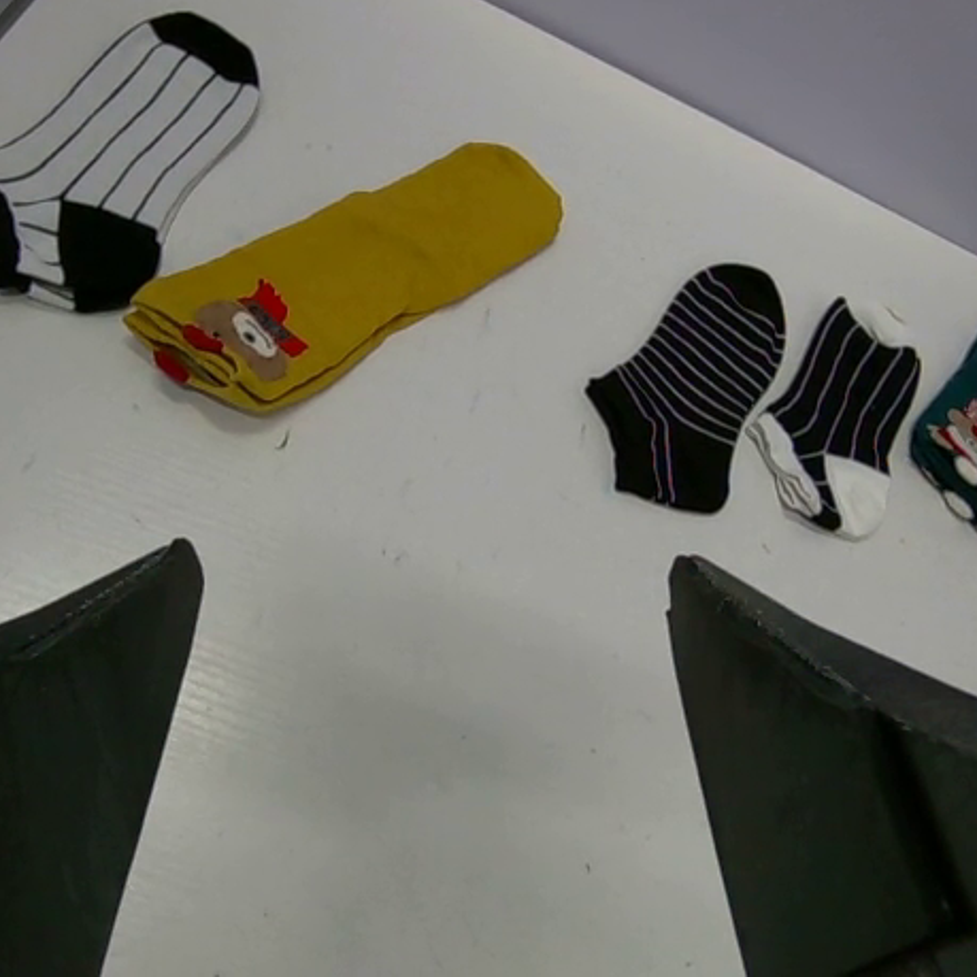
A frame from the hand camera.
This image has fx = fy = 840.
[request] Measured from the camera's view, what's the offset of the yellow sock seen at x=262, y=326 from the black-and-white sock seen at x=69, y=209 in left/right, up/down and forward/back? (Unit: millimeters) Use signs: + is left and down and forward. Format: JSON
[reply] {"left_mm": -94, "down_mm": 56, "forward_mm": 10}
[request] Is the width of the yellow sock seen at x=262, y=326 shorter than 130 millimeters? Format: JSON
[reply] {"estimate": true}
